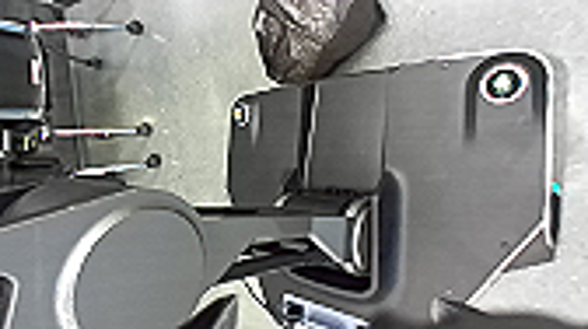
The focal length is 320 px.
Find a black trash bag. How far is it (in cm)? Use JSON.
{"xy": [309, 29], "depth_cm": 75.2}
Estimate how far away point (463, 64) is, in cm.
48.9
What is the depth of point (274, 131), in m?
0.720
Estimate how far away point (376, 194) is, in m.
0.528
